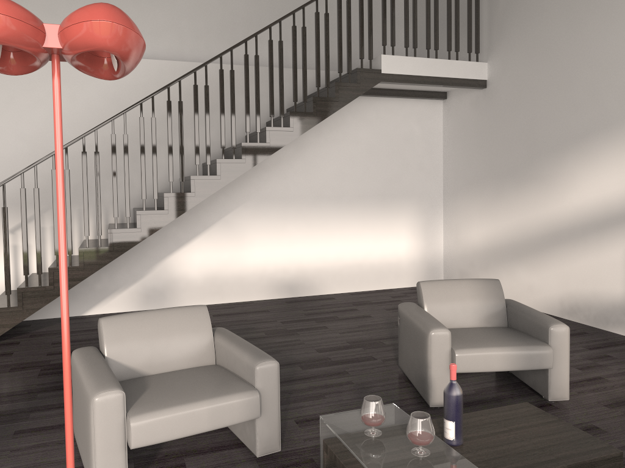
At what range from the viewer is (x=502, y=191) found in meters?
6.68

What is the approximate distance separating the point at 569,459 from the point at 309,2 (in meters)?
5.16

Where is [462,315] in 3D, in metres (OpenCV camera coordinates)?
(1.12, 0.77, 4.05)

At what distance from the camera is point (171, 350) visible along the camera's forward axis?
3.19 m

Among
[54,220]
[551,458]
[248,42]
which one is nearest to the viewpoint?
[551,458]

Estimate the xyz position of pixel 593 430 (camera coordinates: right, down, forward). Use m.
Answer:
(1.64, 1.27, 3.16)

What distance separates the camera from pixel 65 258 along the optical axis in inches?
44.0

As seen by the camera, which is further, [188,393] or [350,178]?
[350,178]

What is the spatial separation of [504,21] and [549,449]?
547 centimetres

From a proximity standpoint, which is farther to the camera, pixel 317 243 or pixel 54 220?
pixel 317 243

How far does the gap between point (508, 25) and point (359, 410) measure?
17.8ft

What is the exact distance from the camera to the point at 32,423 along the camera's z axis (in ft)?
11.1

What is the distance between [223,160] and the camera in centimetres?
577

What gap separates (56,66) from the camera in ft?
3.60

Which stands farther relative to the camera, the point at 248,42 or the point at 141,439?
the point at 248,42

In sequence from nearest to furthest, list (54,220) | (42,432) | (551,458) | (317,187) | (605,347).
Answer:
1. (551,458)
2. (42,432)
3. (605,347)
4. (54,220)
5. (317,187)

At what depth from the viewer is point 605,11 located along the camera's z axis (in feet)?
17.1

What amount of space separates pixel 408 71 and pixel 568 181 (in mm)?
2215

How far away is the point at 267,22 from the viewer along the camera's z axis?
791cm

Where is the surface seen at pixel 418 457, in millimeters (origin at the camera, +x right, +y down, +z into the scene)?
(425, 985, 2172)

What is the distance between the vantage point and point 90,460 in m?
2.47

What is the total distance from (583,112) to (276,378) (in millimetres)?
4372

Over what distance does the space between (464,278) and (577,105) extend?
283 centimetres
